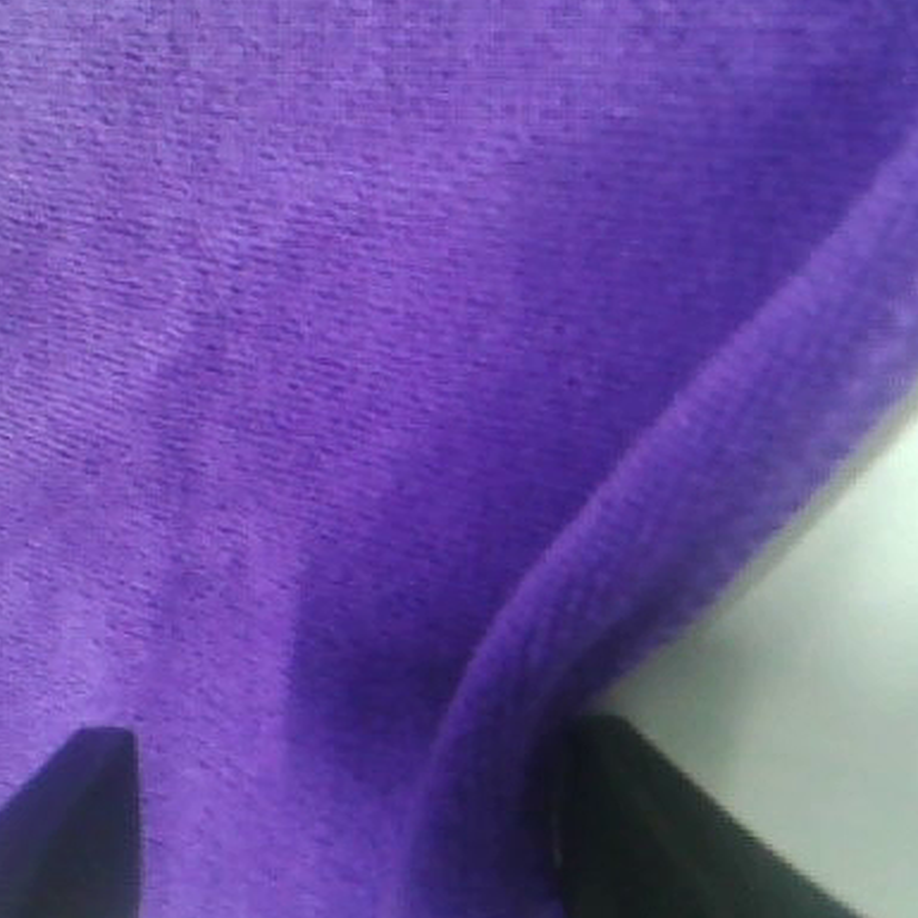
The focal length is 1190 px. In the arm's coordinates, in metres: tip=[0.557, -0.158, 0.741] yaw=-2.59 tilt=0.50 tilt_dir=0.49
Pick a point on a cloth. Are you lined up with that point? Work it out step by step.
Cloth: pixel (270, 375)
Spot straight below the gripper: (414, 747)
Offset right in the image ≈ -0.022 m
Offset up in the image ≈ 0.038 m
Image right, in the arm's axes = (cos(yaw), sin(yaw)) = (cos(-2.59), sin(-2.59)) = (-0.852, -0.524)
Image up, in the arm's axes = (-sin(yaw), cos(yaw)) = (0.524, -0.852)
Move = offset right × image right + offset up × image up = -0.022 × (-0.852, -0.524) + 0.038 × (0.524, -0.852) = (0.039, -0.021) m
Target = tip + move = (0.557, -0.158) + (0.039, -0.021) = (0.596, -0.179) m
Length of the move = √(0.039² + (-0.021)²) = 0.044 m
Lined up (within 0.02 m)? 0.044 ≥ 0.02, so no
